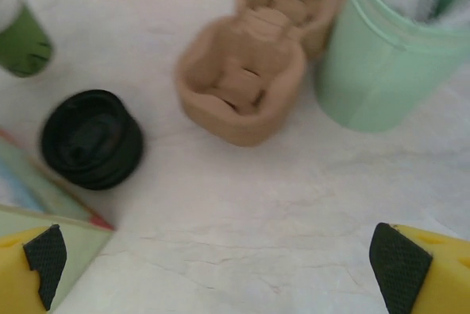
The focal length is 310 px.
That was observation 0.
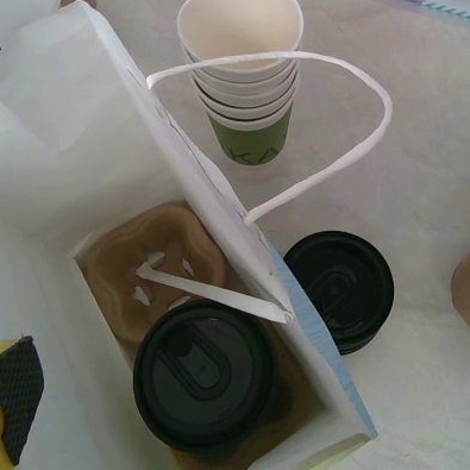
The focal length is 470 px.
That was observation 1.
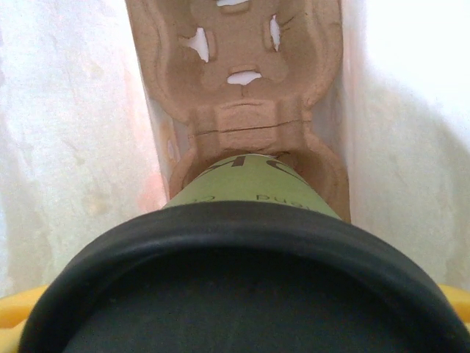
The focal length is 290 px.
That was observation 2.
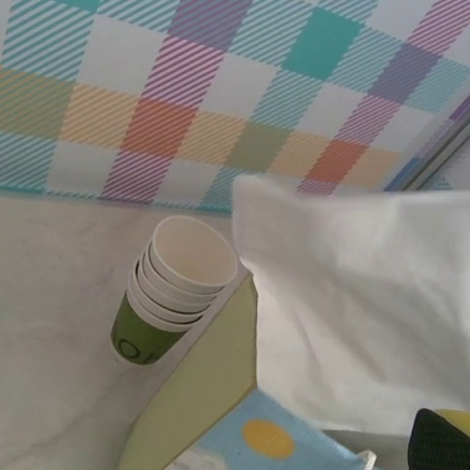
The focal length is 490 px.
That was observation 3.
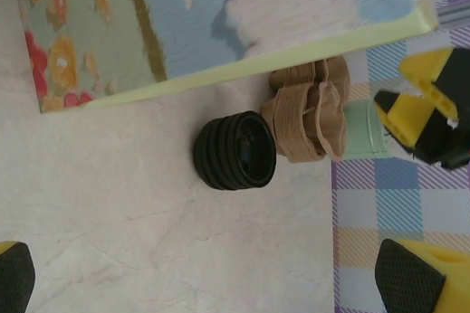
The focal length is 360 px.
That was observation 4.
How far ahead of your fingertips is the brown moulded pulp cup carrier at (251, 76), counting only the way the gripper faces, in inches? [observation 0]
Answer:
9.2 inches
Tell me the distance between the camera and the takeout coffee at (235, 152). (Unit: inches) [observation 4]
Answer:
15.3 inches
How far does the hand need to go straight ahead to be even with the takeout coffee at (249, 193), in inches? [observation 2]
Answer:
0.4 inches
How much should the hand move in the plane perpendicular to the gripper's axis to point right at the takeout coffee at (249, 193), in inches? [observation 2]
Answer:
right by 0.2 inches, up by 1.1 inches
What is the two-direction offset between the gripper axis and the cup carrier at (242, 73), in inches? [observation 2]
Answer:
right by 0.2 inches, up by 2.0 inches
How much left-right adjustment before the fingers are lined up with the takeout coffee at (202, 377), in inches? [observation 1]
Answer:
left by 1.5 inches
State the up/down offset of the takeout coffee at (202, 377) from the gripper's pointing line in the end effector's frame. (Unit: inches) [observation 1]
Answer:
down by 5.9 inches
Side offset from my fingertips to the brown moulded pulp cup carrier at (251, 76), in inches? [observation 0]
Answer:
right by 1.4 inches
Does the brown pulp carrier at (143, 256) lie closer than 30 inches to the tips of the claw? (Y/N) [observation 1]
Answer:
Y
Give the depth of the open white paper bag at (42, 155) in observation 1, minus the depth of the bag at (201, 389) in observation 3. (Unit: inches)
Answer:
-2.0 inches
